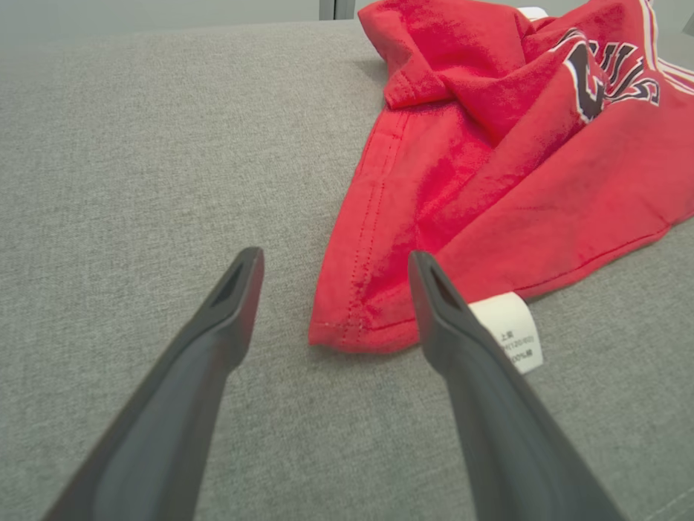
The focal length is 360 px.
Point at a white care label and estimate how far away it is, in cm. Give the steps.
Pixel: (501, 311)
Endpoints: (490, 298), (542, 362)
Size in the image = √((542 − 490)² + (362 − 298)²) = 82 px
Real size ≈ 3.1 cm
Depth = focal length × real size ÷ size in the image = 360 × 3.1 ÷ 82 = 13.6 cm
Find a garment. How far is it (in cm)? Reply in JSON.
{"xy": [553, 143], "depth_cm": 18.6}
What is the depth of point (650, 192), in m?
0.200
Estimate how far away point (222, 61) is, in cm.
28.8
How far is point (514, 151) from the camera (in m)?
0.176
